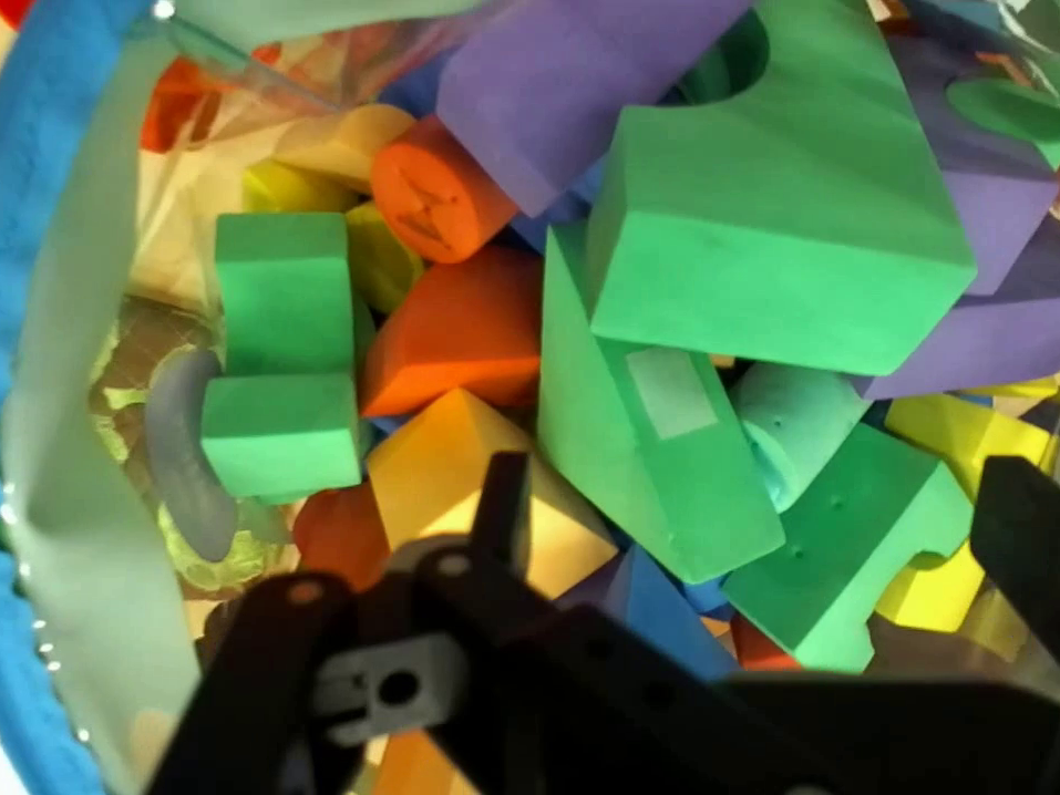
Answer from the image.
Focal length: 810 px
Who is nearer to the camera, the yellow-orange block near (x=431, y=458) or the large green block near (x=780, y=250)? The large green block
